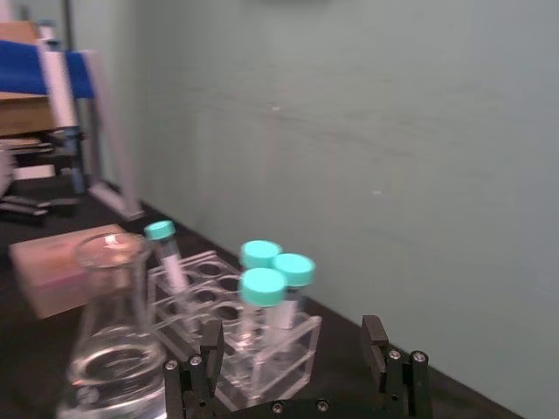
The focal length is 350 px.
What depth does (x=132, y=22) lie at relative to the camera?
4.049ft

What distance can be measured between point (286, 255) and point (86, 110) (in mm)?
504

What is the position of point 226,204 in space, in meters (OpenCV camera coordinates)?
(-0.164, -0.019, 1.102)

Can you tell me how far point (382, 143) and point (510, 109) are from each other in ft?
0.759

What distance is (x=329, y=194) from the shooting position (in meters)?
0.835

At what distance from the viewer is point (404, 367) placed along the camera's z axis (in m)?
0.131

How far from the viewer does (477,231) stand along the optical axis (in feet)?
2.085

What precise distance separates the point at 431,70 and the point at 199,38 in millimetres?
695

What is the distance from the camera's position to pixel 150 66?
1215 millimetres

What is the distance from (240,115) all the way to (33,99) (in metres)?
1.172

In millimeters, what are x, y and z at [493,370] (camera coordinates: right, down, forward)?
(426, 316, 673)

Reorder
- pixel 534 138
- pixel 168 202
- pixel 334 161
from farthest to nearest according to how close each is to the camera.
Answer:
1. pixel 168 202
2. pixel 334 161
3. pixel 534 138

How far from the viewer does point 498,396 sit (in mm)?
680

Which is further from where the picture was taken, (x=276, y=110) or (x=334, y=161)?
(x=276, y=110)

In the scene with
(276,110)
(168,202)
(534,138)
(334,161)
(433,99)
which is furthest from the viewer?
(168,202)

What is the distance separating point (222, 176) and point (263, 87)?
315 millimetres

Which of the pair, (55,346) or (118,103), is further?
(118,103)

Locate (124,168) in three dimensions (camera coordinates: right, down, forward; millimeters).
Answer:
(-265, -73, 591)

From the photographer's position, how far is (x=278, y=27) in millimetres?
832

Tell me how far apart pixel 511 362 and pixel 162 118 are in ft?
3.986

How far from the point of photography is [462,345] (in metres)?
0.703

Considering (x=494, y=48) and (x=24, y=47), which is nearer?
(x=24, y=47)

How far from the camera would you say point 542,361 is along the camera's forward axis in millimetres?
613
